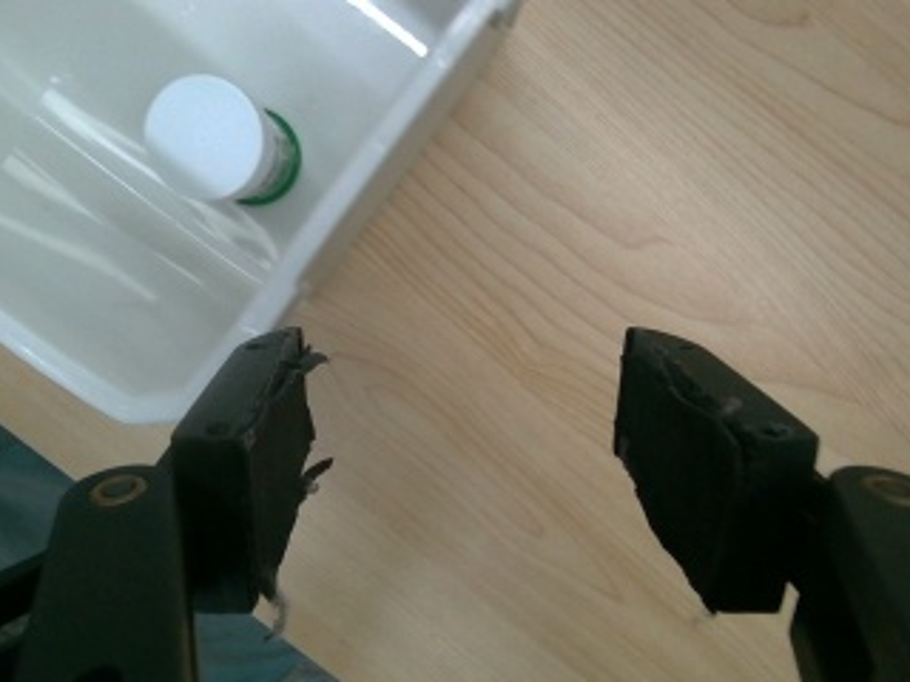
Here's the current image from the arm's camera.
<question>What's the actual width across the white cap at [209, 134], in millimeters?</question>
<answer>42</answer>
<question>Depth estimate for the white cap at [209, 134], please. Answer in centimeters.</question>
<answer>20.1</answer>
